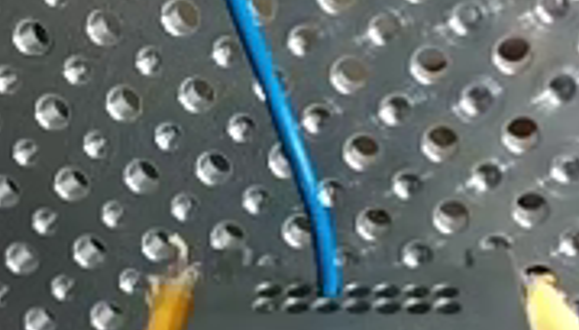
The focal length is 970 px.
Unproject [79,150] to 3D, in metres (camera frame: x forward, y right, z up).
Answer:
(0.262, -0.056, 0.004)

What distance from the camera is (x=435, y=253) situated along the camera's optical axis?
0.25m

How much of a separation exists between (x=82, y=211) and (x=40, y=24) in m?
0.05

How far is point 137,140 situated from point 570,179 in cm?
11.2

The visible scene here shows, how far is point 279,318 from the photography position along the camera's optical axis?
0.11 metres

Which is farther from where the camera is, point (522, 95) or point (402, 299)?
point (522, 95)

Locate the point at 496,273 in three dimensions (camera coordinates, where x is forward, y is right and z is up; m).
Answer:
(0.119, 0.026, -0.013)

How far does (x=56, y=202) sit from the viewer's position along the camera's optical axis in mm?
268

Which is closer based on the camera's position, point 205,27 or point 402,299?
point 402,299

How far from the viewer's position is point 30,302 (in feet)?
0.92

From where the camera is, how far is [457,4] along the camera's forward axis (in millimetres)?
230

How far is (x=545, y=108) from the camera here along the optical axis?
0.23m

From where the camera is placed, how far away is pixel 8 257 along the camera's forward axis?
27.7cm

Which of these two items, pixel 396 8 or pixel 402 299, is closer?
pixel 402 299

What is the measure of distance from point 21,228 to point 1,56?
48mm

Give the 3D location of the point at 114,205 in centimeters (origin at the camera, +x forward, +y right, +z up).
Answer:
(26.7, -4.7, -1.1)

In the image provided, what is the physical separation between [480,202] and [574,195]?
0.02 meters

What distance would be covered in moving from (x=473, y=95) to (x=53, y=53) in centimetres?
10.8

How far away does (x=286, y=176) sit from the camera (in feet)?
0.83

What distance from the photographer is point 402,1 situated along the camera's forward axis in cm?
23.3

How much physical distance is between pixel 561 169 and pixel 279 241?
0.07 meters
